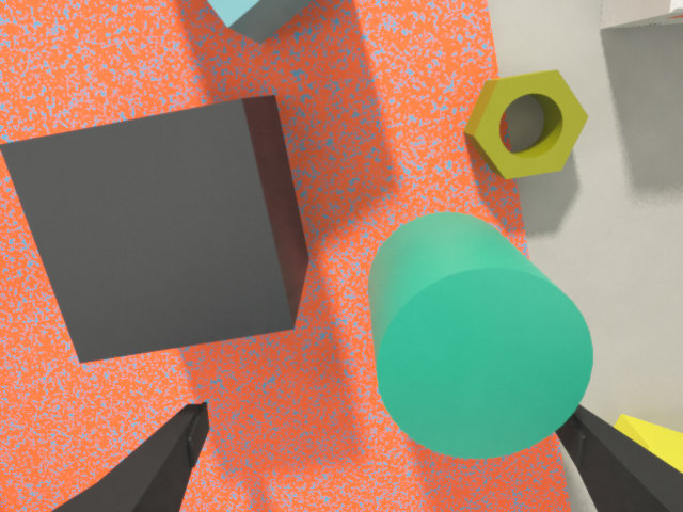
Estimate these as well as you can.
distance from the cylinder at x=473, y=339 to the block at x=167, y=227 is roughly 7 centimetres
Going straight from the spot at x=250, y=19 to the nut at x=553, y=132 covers 8 centimetres.
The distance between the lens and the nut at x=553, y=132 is 14 centimetres.
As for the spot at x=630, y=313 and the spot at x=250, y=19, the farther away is the spot at x=630, y=313.
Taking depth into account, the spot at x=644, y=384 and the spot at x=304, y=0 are 16 centimetres apart.
